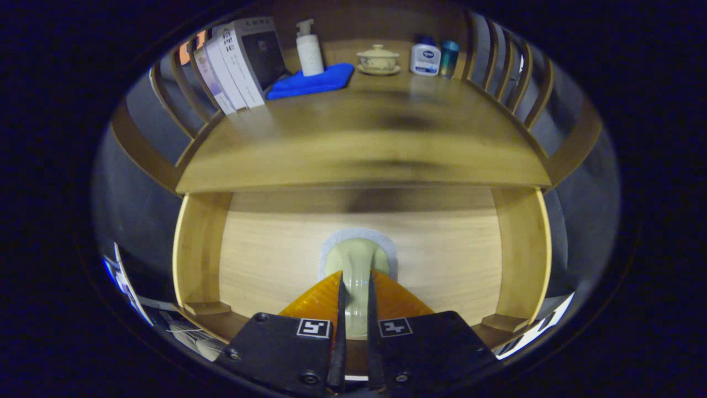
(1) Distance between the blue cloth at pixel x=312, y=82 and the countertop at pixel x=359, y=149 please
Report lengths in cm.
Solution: 20.0 cm.
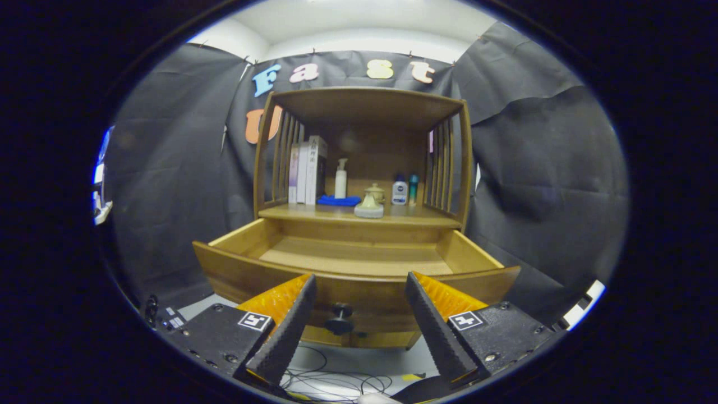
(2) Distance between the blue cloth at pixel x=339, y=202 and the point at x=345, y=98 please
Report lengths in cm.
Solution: 39.0 cm.
